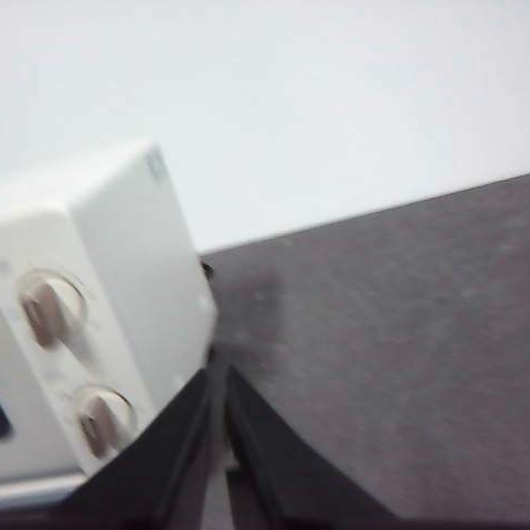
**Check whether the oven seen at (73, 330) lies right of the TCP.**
No.

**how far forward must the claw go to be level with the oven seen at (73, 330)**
14.2 cm.

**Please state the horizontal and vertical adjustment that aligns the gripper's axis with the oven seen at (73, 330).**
Left: 7.9 cm, then down: 6.4 cm.

